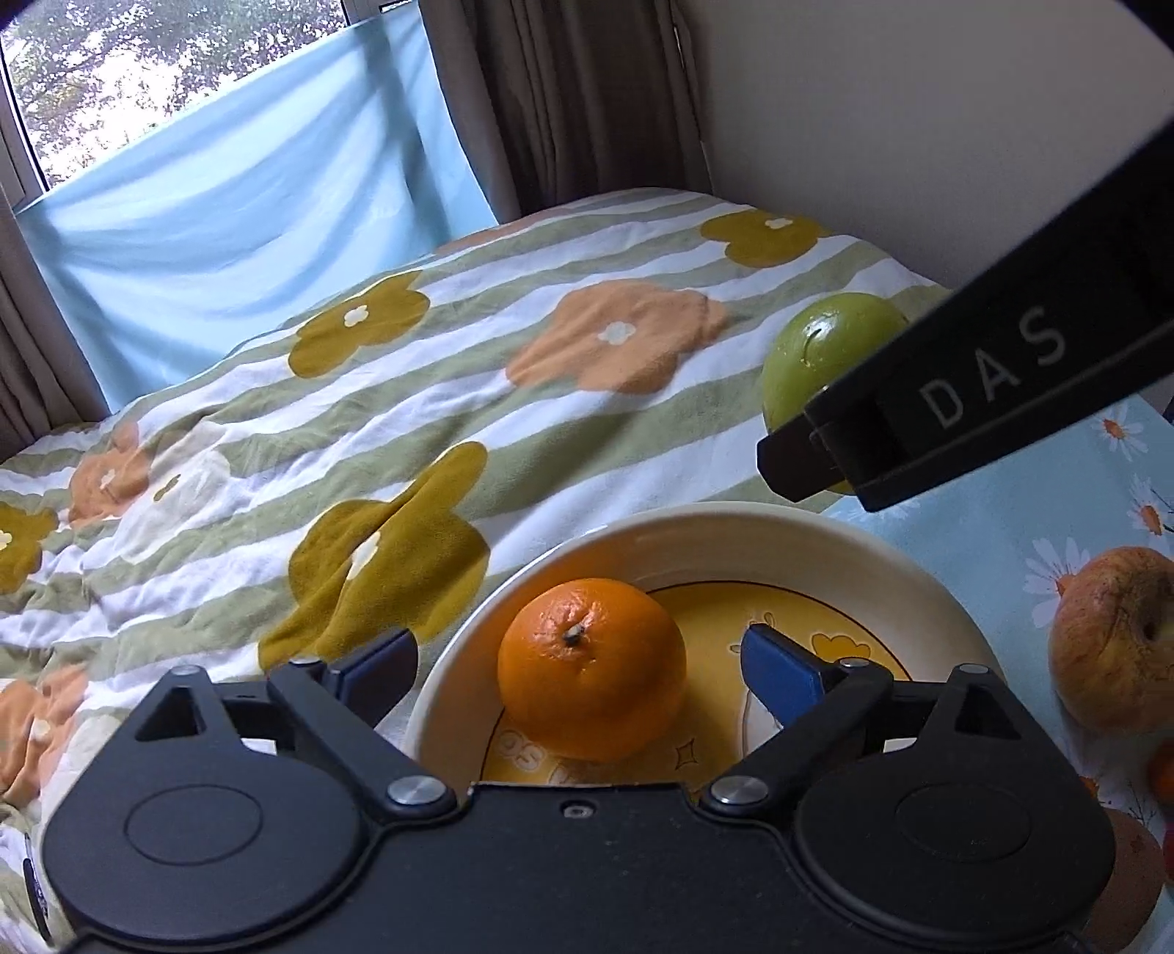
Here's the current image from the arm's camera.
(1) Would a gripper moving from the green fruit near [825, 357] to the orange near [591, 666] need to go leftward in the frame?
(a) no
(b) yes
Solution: (b)
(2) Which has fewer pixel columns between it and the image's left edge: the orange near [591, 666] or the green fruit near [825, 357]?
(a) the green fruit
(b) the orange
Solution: (b)
